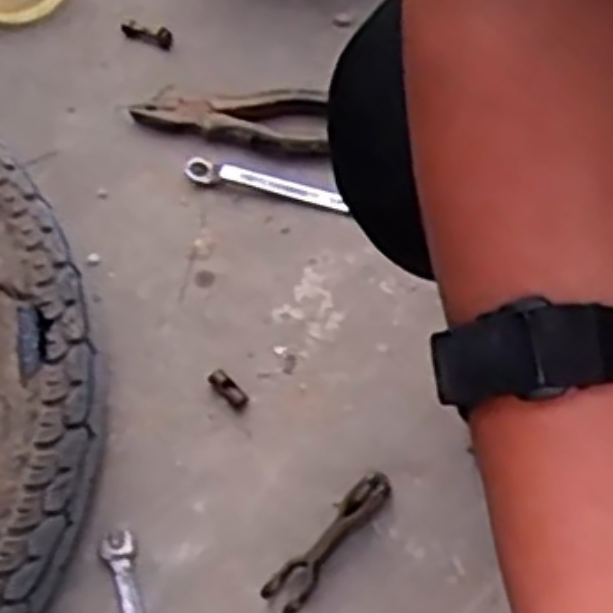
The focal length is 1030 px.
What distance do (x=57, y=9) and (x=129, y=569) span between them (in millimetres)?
402

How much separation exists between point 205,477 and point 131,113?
251 millimetres

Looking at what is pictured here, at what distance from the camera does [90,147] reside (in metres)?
0.691

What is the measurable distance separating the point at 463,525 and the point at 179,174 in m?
0.292

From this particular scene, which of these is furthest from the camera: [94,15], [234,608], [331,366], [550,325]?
[94,15]

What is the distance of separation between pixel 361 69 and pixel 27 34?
40.1cm

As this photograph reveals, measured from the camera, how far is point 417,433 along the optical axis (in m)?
0.564

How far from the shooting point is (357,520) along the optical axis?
1.808 ft

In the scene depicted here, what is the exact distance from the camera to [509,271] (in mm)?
281

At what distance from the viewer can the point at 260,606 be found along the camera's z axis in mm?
548

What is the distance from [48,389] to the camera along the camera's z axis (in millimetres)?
544

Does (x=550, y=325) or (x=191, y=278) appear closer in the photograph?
(x=550, y=325)

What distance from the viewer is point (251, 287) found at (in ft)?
2.098

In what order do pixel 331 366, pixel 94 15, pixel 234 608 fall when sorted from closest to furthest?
1. pixel 234 608
2. pixel 331 366
3. pixel 94 15

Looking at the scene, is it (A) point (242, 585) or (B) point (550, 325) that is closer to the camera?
(B) point (550, 325)

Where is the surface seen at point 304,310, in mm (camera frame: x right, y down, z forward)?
(-1, 2, 629)

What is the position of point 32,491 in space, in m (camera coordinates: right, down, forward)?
(-0.137, 0.094, 0.527)

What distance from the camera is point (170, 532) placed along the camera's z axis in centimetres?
56.5

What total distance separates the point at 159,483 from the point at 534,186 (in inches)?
14.25

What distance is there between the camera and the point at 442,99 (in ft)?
0.936

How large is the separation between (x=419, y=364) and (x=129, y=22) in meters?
0.309

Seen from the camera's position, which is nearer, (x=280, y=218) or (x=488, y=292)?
(x=488, y=292)

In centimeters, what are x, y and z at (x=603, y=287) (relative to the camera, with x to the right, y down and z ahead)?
(8.0, -0.5, 27.4)
